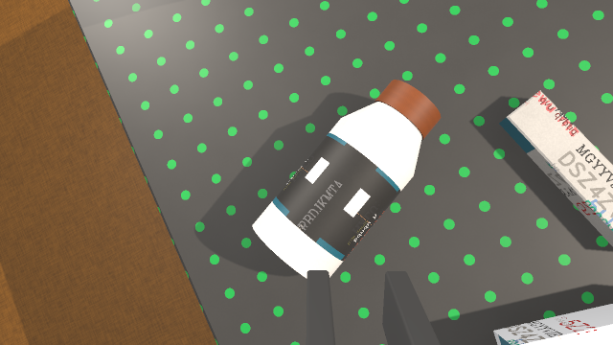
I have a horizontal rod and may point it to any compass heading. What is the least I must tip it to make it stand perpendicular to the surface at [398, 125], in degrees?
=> 62
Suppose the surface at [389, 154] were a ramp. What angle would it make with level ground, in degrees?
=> 23
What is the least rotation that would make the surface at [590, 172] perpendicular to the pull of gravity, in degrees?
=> 0
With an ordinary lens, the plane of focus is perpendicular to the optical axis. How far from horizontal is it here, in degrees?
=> 11
